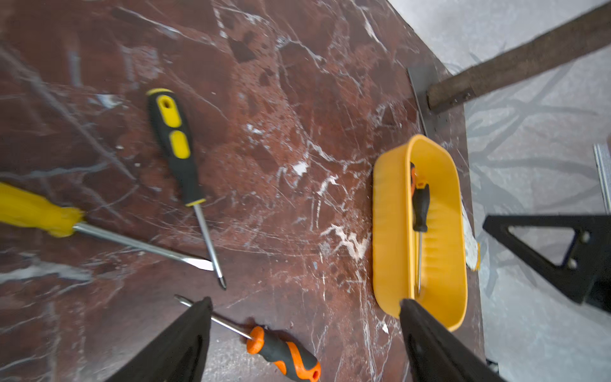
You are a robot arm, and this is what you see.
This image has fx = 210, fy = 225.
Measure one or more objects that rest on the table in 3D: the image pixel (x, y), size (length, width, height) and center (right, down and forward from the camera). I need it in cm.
black and yellow screwdriver: [170, 124]; [14.6, 2.1, 2.5]; [-9.0, 0.1, 17.0] cm

